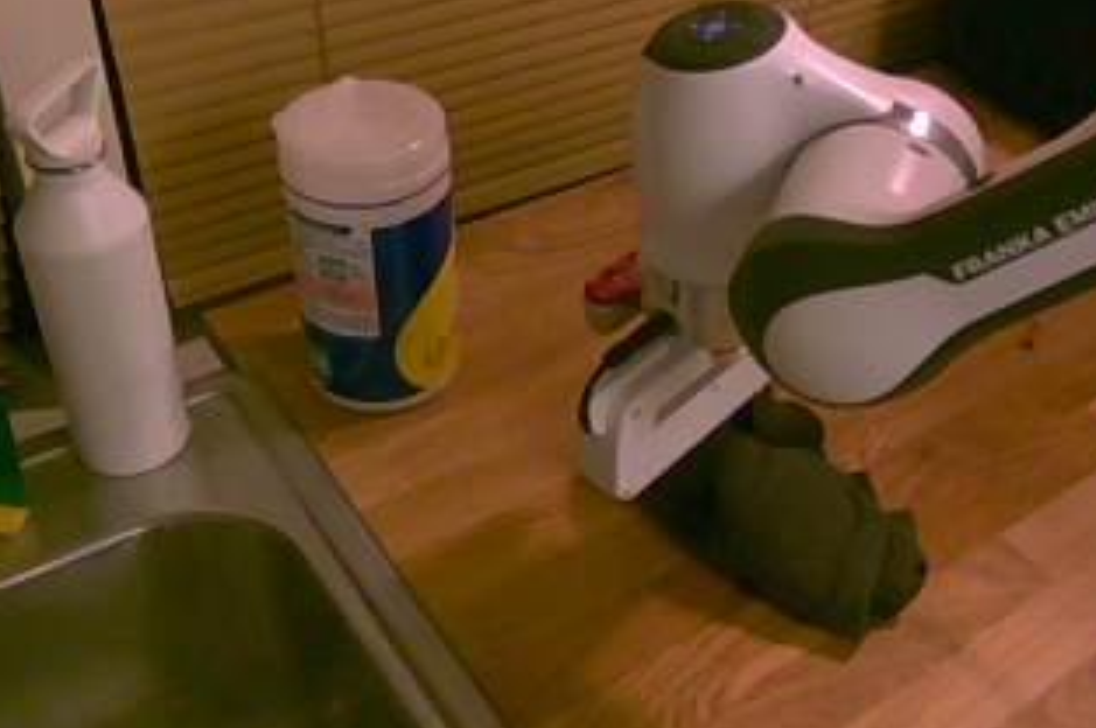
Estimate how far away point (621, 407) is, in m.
0.727
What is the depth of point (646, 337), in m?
0.735
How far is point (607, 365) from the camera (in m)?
0.720
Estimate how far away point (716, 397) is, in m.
0.790
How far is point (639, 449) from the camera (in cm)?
75.0
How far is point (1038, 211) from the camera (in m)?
0.562
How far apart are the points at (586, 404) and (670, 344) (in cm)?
5.9
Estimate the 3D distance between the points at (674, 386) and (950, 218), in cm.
23.1
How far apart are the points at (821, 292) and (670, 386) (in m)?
0.179
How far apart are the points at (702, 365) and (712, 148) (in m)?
0.151
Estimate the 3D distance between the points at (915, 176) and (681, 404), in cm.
21.0
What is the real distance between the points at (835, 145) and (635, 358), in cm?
16.7
